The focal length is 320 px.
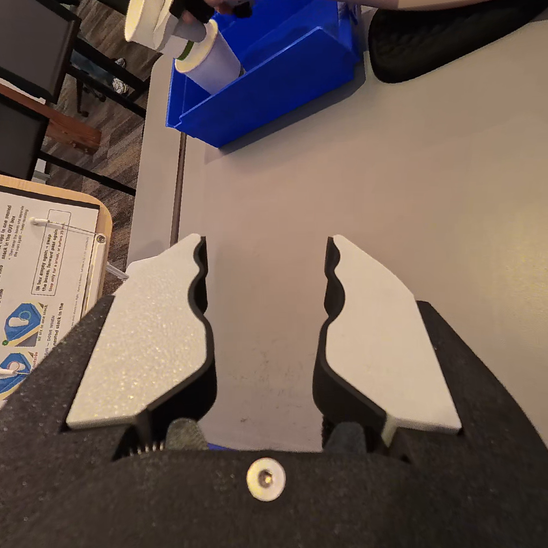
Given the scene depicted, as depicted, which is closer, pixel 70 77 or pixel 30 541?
pixel 30 541

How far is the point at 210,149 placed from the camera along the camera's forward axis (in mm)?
584

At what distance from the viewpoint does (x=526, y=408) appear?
0.260 m

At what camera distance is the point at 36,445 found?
0.189 feet

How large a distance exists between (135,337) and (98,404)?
0.018 meters

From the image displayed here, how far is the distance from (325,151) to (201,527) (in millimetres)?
437

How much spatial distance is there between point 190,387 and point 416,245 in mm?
316

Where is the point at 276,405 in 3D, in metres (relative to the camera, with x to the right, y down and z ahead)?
(0.003, 0.159, 0.399)

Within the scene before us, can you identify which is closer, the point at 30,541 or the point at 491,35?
the point at 30,541

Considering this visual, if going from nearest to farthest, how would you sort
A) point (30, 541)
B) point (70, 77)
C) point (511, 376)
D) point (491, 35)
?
point (30, 541)
point (511, 376)
point (491, 35)
point (70, 77)

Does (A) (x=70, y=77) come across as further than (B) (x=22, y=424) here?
Yes

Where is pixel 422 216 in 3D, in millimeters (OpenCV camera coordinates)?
(156, -61, 333)

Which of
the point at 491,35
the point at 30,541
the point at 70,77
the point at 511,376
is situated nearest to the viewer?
the point at 30,541

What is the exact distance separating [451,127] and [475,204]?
93mm

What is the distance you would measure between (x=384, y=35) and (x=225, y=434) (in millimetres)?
552

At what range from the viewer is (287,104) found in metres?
0.453

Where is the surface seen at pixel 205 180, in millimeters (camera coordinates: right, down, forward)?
(-127, -175, 574)

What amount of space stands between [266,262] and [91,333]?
1.228 ft

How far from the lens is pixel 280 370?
0.405 meters

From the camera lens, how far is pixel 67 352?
75 millimetres

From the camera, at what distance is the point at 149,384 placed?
0.224 feet

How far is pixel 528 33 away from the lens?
0.301 metres

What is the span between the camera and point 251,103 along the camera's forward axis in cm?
44.8
